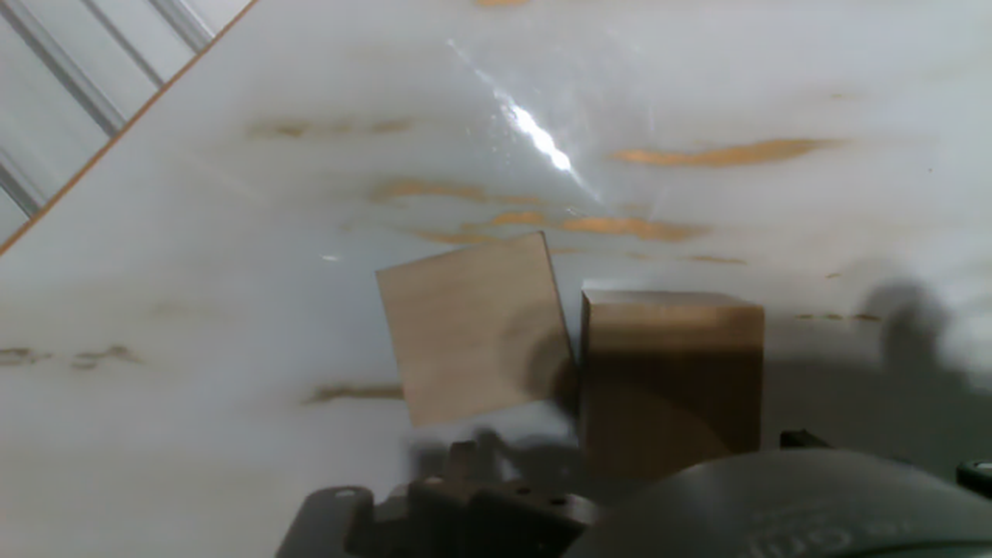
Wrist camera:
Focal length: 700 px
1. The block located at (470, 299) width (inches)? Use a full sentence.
The span of the block located at (470, 299) from edge to edge is 2.0 in.
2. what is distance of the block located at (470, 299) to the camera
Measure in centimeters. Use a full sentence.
Along the camera's viewing axis, the block located at (470, 299) is 20.1 cm out.
